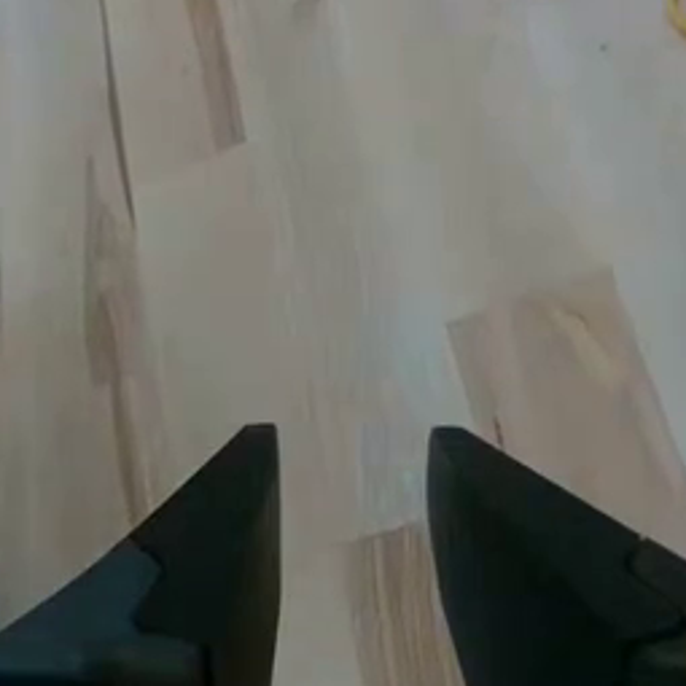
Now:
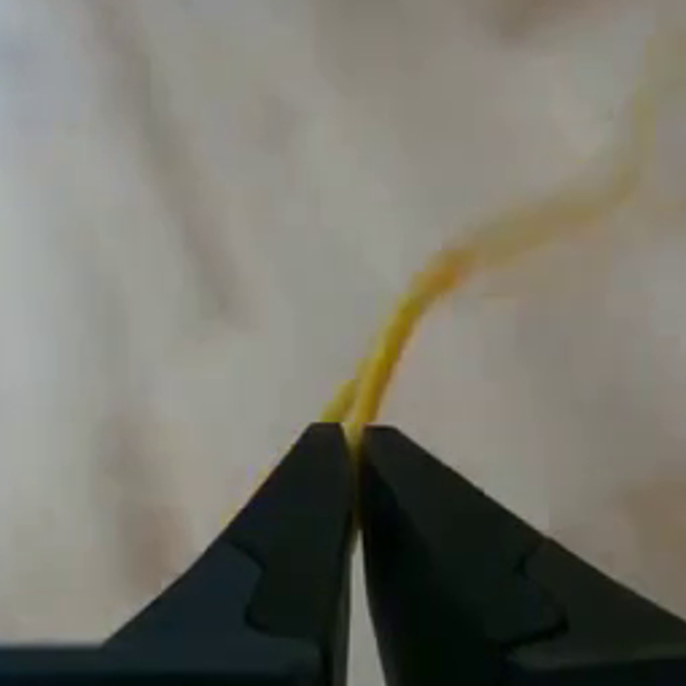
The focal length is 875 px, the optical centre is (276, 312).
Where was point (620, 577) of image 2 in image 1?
[500, 359]
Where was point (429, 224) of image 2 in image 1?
[414, 100]
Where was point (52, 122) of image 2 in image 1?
out of view
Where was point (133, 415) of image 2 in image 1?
[119, 207]
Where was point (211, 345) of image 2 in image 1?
[207, 162]
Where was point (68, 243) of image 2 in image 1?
[90, 64]
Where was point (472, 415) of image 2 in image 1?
[415, 238]
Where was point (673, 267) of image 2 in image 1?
[588, 157]
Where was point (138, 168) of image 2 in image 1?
[174, 16]
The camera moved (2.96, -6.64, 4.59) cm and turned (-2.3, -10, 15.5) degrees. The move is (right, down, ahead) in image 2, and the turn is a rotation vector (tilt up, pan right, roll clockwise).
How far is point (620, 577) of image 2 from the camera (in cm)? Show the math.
Same point in image 1: (500, 359)
Lens distortion: small
With the camera's turn undone = (500, 359) rotated by (2.3, 10, -15.5) degrees = (670, 239)
Disparity in y = 239 - 577 = -338 px
Pixels from centre = 239 - 312 = -73 px
Depth = (focal length · move down - pixels from centre · move ahead) / disparity = (875 · (-6.64) - (-73) · 4.59) / (-338) = (-5810 - (-335.07)) / (-338) = -5474.93 / (-338) = 16.2 cm
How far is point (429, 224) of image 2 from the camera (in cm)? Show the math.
Same point in image 1: (414, 100)
Lens distortion: small
With the camera's turn undone = (414, 100) rotated by (2.3, 10, -15.5) degrees = (506, 2)
Disparity in y = 2 - 224 = -222 px
Pixels from centre = 2 - 312 = -310 px
Depth = (focal length · move down - pixels from centre · move ahead) / disparity = (875 · (-6.64) - (-310) · 4.59) / (-222) = (-5810 - (-1422.9)) / (-222) = -4387.1 / (-222) = 19.8 cm
